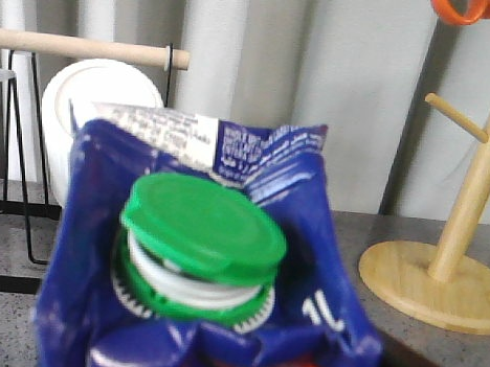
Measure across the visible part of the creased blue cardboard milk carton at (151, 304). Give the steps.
Physical span ≈ 4.8 cm
Endpoints: (37, 304), (359, 304)
Span in the image = 359 - 37 = 322 px
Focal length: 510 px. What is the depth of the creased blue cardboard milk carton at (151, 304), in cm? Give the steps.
Distance = focal length × physical span / span in the image = 510 × 4.8 / 322 = 7.6 cm
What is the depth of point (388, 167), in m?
0.550
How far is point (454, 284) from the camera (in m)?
0.452
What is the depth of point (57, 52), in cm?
36.3
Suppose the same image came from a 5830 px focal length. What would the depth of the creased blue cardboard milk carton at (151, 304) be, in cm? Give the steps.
Distance = focal length × physical span / span in the image = 5830 × 4.8 / 322 = 86.9 cm
